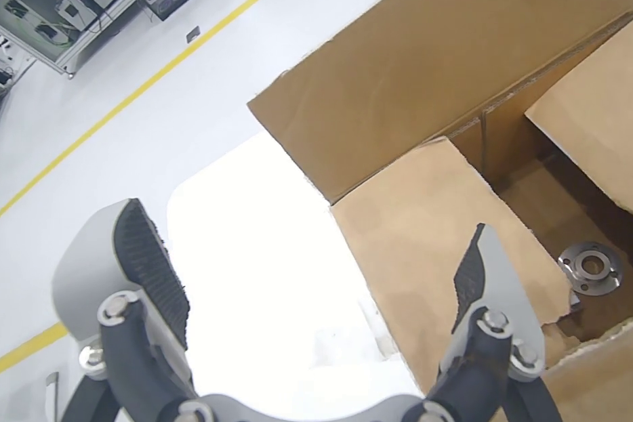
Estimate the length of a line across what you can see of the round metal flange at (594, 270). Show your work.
Physical size ~ 5.5 cm
Endpoints: (580, 244), (607, 294)
Size in pixels = sqrt((607 - 580)**2 + (294 - 244)**2) = 57 px
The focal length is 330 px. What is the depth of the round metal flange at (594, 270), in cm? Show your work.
Distance from the camera = focal length * physical size / size in pixels = 330 * 5.5 / 57 = 31.8 cm
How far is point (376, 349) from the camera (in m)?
0.392
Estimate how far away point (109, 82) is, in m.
2.485
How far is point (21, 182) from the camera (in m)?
2.626
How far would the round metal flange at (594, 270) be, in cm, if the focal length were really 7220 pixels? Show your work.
Distance from the camera = focal length * physical size / size in pixels = 7220 * 5.5 / 57 = 696.7 cm
